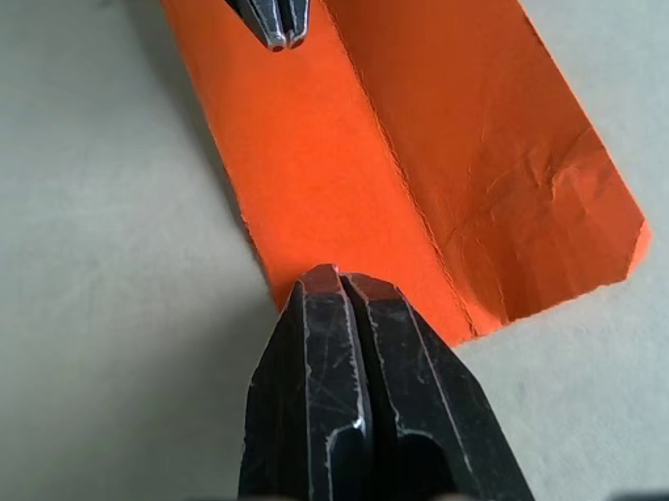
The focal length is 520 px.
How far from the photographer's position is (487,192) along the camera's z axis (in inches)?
4.34

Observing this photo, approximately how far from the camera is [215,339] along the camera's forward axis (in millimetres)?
106

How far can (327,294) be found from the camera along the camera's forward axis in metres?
0.086

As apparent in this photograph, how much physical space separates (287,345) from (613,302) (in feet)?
0.251

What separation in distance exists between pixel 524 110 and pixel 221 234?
7.0 centimetres

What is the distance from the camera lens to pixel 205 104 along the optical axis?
0.123m

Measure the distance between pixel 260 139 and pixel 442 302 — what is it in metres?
0.055

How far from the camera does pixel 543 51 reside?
10.6cm

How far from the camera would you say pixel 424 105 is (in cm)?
12.0

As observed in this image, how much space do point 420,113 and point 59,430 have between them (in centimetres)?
10.2

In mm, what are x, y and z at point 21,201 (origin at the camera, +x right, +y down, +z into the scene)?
(-74, -11, 116)

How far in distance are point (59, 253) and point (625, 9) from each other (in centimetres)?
15.6

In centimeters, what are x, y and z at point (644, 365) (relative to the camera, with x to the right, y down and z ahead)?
(6.2, 2.3, 10.7)

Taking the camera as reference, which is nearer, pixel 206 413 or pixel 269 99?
pixel 206 413

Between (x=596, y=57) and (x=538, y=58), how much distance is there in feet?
0.125

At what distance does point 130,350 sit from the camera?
10.5 cm

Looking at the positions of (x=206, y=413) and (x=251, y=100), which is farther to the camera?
(x=251, y=100)

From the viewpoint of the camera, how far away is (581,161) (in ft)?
0.328

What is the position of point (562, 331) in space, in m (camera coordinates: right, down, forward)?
(0.047, 0.017, 0.109)

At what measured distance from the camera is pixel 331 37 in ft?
0.426

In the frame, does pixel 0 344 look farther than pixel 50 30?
No
